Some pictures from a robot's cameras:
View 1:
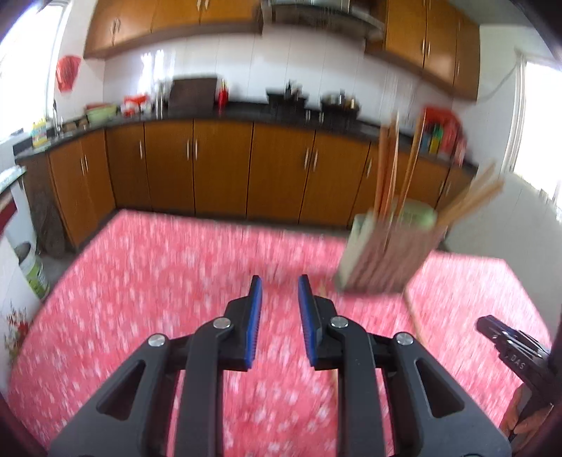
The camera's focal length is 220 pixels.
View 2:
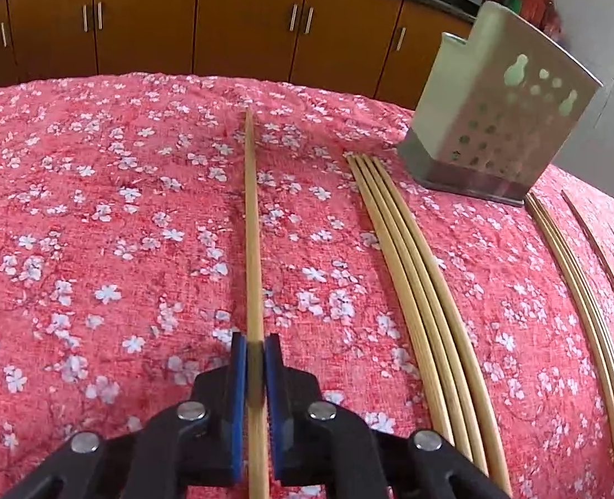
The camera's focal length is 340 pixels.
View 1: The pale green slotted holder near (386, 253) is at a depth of 26.7 cm.
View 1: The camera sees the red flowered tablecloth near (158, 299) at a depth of 26.0 cm.
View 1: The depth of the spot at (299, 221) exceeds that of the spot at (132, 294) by 133.7 cm.
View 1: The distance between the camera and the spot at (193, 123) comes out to 115.2 cm.
